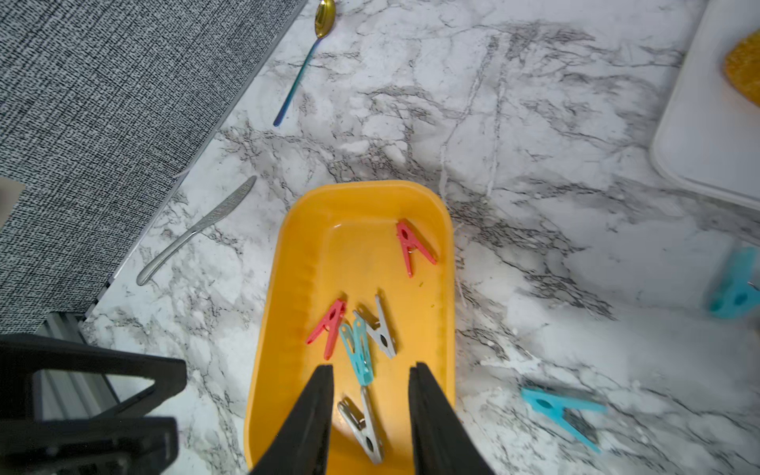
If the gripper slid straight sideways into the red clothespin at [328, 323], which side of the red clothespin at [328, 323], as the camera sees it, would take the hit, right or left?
right

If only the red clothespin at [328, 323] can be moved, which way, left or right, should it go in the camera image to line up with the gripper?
right

